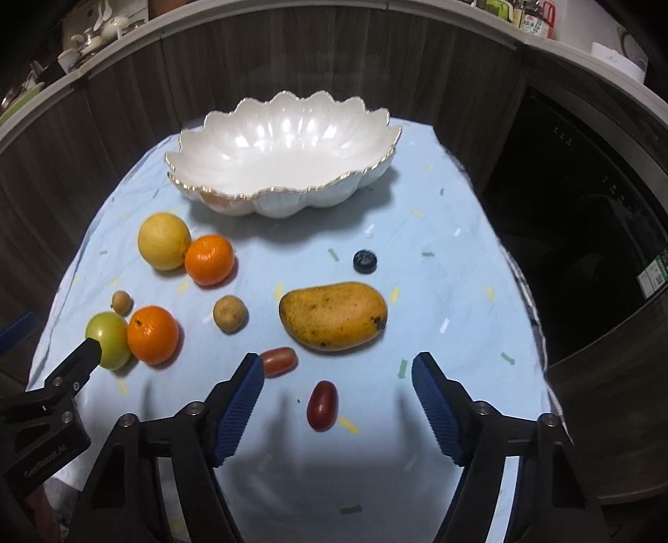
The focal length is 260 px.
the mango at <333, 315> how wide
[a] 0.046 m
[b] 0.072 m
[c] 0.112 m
a
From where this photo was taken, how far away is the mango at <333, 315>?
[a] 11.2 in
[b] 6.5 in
b
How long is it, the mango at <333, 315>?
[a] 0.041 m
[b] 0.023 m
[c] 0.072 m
c
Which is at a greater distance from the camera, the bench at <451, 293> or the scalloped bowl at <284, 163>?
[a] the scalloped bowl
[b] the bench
a
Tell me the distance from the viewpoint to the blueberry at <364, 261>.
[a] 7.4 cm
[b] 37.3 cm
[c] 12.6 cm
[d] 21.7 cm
d
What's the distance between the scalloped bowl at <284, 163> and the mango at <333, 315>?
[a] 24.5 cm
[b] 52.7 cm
a
